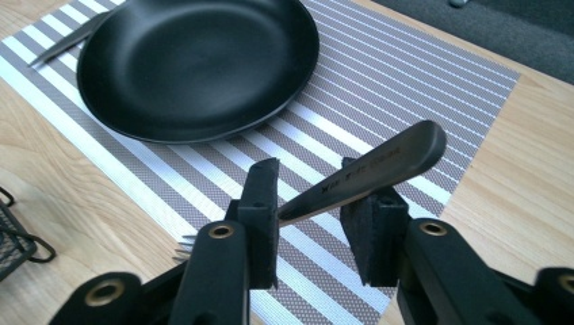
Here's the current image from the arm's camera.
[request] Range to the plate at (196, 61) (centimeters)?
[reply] Around 27.8 cm
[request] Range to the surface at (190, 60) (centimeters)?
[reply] Around 27.9 cm
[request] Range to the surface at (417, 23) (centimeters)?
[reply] Around 30.6 cm
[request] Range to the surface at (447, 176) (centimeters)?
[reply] Around 22.4 cm
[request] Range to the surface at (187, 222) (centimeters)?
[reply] Around 21.4 cm
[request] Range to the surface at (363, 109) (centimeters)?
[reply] Around 25.6 cm
